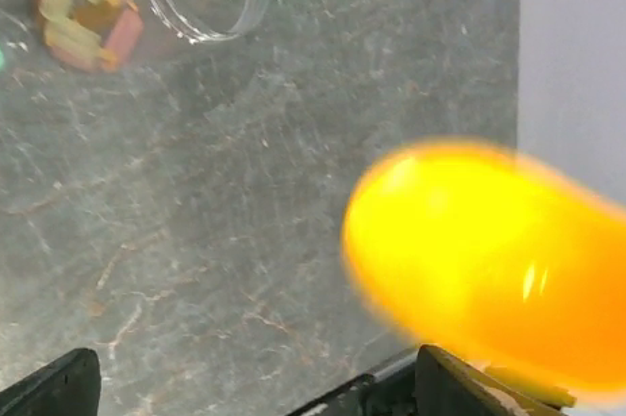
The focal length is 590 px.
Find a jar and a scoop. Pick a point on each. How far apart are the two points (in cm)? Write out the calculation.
Jar: at (123, 10), depth ≈ 32.9 cm
Scoop: at (509, 269), depth ≈ 17.6 cm
Difference across the image ≈ 21.5 cm
Depth difference = 32.9 − 17.6 = 15.3 cm
Distance = √(difference across the image² + depth difference²) = √(21.5² + 15.3²) = 26.4 cm
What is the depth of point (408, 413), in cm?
60.3
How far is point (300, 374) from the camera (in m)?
0.50
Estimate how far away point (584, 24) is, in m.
0.71
